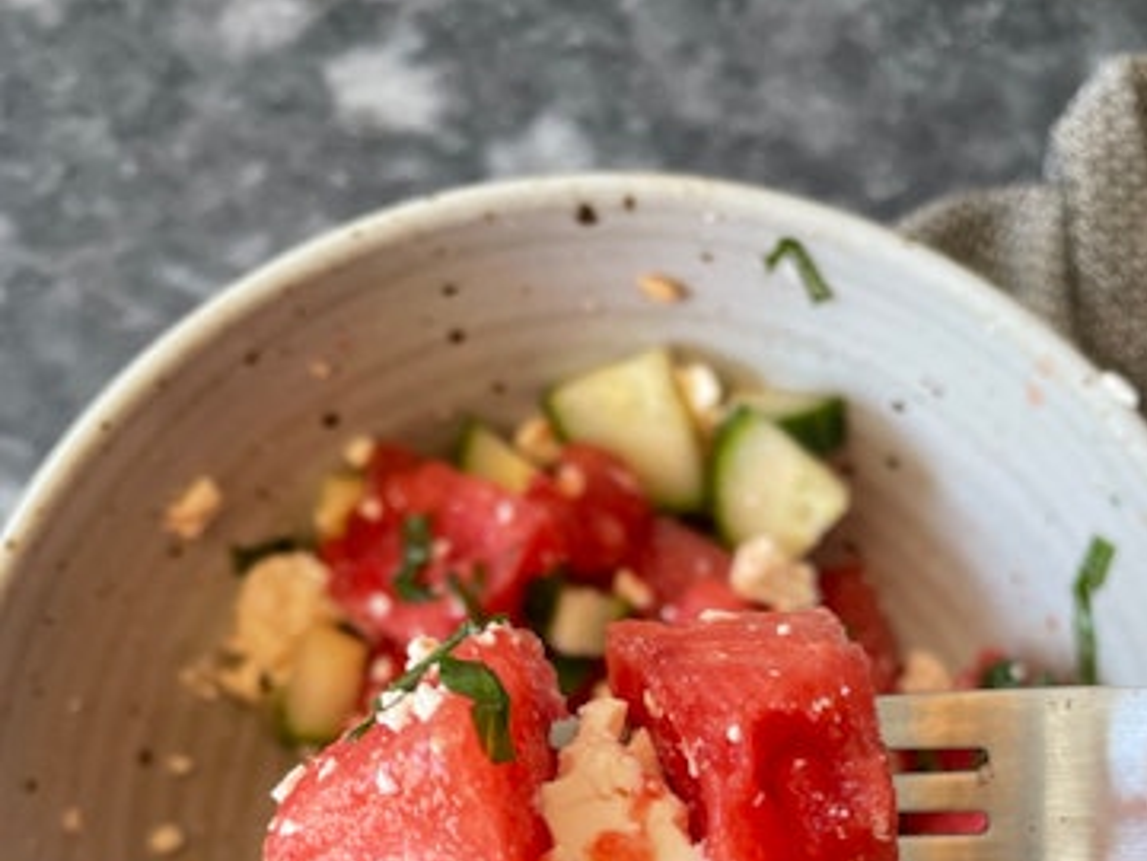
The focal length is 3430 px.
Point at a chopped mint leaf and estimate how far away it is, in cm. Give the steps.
Pixel: (1088, 610)
Edge pixels: (1081, 684), (1097, 537)
Apparent size = sqrt((1097 - 1081)^2 + (684 - 537)^2) = 148 px
Physical size: about 1.6 cm
Distance = focal length * physical size / apparent size = 3430 * 1.6 / 148 = 37.1 cm
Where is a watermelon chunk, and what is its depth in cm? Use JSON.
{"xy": [444, 859], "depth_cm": 29.1}
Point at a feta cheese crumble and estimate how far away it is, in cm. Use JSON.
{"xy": [619, 840], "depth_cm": 29.2}
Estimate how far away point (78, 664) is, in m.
0.371
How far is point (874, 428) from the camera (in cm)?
38.0
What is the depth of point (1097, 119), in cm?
38.6
